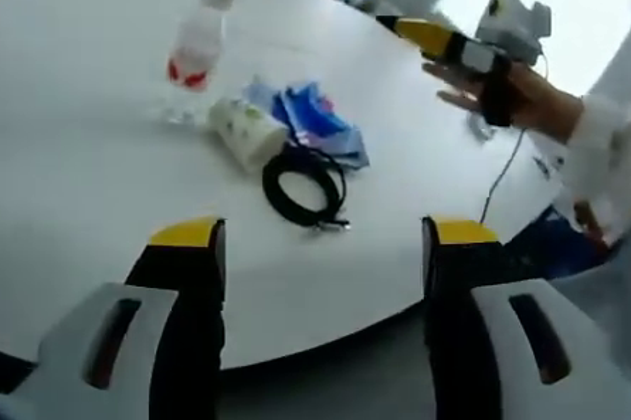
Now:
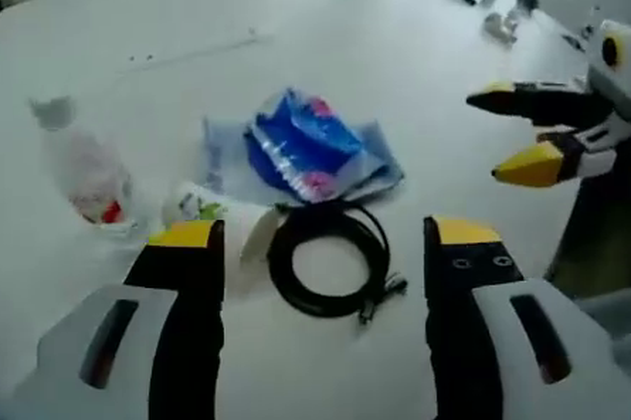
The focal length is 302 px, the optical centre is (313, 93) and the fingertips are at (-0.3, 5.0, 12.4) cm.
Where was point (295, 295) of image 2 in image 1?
[275, 199]
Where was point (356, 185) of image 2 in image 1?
[335, 154]
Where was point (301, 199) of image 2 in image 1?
[298, 143]
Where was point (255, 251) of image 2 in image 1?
[259, 160]
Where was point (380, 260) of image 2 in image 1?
[335, 202]
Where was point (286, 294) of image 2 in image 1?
[269, 196]
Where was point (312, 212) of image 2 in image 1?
[301, 154]
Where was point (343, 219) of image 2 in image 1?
[320, 168]
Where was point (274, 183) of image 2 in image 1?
[287, 125]
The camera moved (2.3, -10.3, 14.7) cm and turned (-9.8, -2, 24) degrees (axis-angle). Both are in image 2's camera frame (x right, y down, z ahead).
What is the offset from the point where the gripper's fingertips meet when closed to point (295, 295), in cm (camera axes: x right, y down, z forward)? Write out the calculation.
In image 1: (275, 199)
Lens distortion: too large to triangulate
Estimated depth ≈ 21.1 cm
Right of the camera ≈ -1.5 cm
Down from the camera ≈ 16.9 cm
Offset = (right, down, depth) - fingertips = (-1.5, 16.9, 21.1) - (-0.3, 5.0, 12.4) = (-1.2, 11.9, 8.7) cm
Between the fingers? no
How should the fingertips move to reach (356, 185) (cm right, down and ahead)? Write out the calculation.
In image 1: (335, 154)
Lens distortion: small
With the camera's turn undone = (335, 154) rotated by (9.8, 2, -24) degrees = (357, 87)
Disparity in y = 87 - 185 = -98 px
Pixels from centre = 87 - 93 = -6 px
Depth = (focal length × move down - pixels from centre × move ahead) / disparity = (302 × (-10.3) - (-6) × 14.7) / (-98) = (-3110.6 - (-88.2)) / (-98) = -3022.4 / (-98) = 30.8 cm
Right of the camera ≈ 4.6 cm
Down from the camera ≈ 9.7 cm
Offset = (right, down, depth) - fingertips = (4.6, 9.7, 30.8) - (-0.3, 5.0, 12.4) = (4.9, 4.7, 18.4) cm
Between the fingers? no
